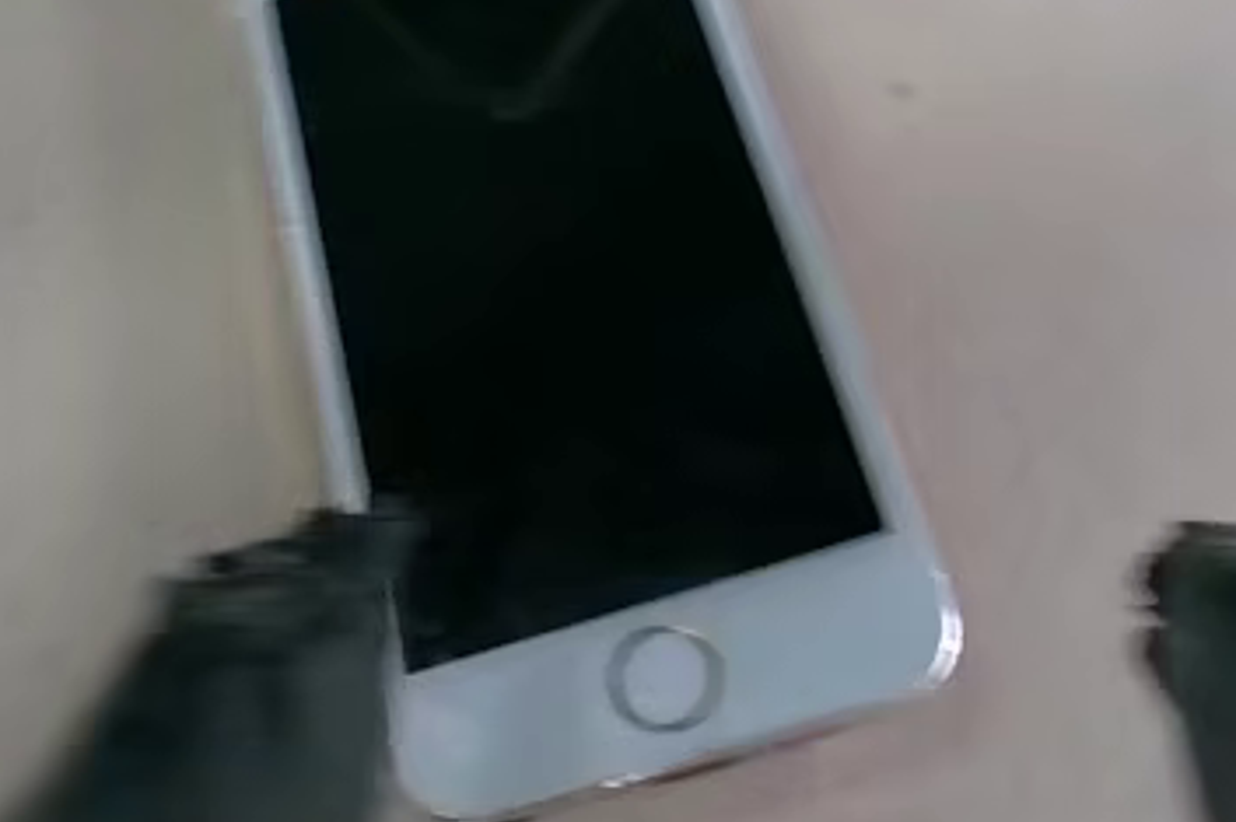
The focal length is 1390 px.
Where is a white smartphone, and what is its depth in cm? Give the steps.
Location: (628, 589)
Edges: (315, 367), (813, 234)
Size in pixels = √((813 − 315)² + (367 − 234)²) = 515 px
Real size ≈ 5.8 cm
Depth = focal length × real size / size in pixels = 1390 × 5.8 / 515 = 15.7 cm
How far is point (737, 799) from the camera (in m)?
0.146
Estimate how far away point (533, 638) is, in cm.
14.2
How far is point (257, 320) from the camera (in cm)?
16.5
